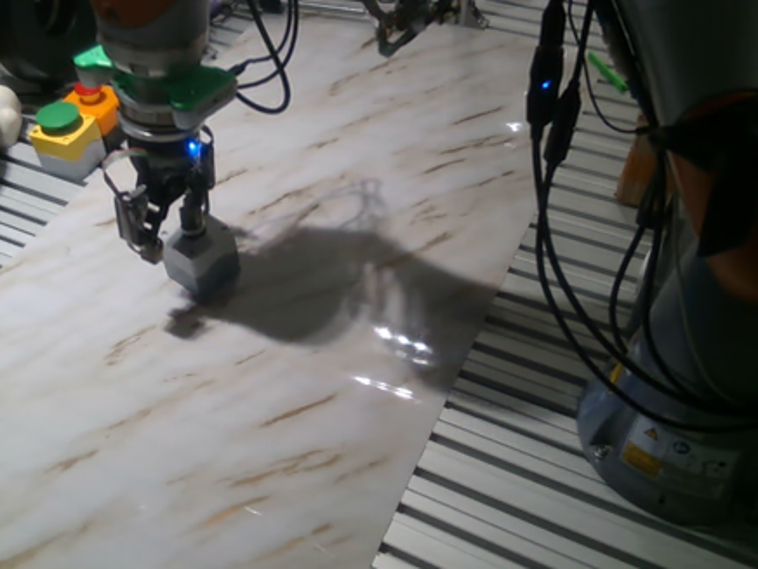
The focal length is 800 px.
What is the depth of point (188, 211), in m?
0.96
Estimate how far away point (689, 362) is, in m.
0.68
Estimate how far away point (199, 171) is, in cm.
93.5
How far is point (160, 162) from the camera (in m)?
0.82
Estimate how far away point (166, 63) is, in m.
0.73
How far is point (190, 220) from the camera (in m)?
0.97
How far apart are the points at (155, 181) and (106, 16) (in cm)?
19.2
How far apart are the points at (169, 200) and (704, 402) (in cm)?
56.6
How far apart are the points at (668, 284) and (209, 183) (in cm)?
51.7
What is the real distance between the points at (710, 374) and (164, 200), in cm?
56.5
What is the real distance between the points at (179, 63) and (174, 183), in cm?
16.9
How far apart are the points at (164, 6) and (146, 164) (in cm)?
18.9
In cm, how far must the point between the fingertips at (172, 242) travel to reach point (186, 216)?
3.9
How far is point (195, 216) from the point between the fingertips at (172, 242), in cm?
4.2
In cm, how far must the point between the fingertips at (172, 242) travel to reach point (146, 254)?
5.3
